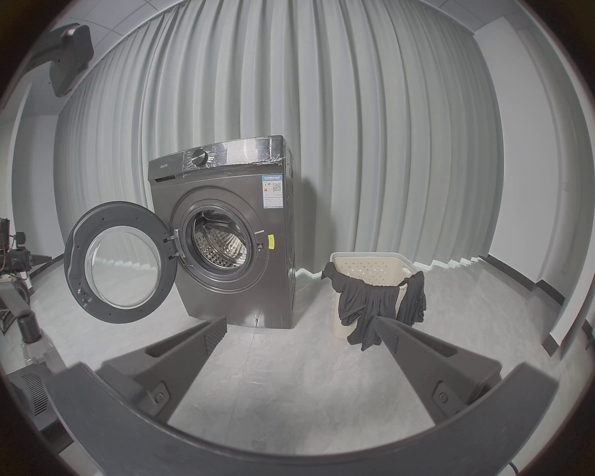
the spot at (385, 136) camera distance - 91.5 cm
the basket near (372, 266) distance from the spot at (446, 259) - 110.2 cm
farther one between the spot at (180, 323) and the spot at (446, 259) - the spot at (446, 259)
depth order the spot at (284, 166) vs the basket near (372, 266) - farther - the basket near (372, 266)
the spot at (185, 218) depth value - 56.8 cm
depth reading for the spot at (353, 320) - 56.2 cm
